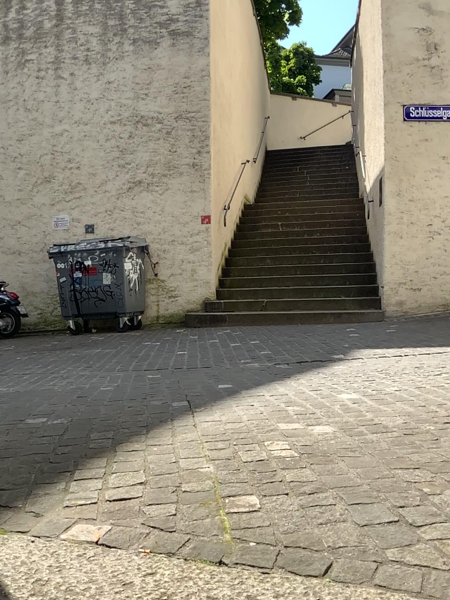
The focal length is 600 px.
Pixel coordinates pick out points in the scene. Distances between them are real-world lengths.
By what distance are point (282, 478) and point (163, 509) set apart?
1.28 ft

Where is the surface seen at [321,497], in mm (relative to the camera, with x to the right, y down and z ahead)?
(265, 545, 1633)

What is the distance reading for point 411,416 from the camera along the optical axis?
8.06 ft

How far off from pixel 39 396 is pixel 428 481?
7.19 feet

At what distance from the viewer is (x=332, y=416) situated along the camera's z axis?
252 centimetres

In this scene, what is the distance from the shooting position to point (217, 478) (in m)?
1.82

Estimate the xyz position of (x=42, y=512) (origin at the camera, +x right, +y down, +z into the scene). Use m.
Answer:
(-0.50, 0.58, 1.62)

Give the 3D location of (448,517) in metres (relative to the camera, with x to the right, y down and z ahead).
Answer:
(0.55, 0.54, 1.47)

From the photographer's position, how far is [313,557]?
1302 mm

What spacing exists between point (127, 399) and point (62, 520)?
1529 millimetres

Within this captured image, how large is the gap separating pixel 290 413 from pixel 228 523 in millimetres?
1127

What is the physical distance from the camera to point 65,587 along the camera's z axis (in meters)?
1.21

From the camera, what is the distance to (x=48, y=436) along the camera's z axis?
2.37m

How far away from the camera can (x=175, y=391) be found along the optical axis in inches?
128

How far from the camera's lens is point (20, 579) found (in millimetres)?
1255

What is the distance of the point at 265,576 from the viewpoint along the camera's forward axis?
123 centimetres
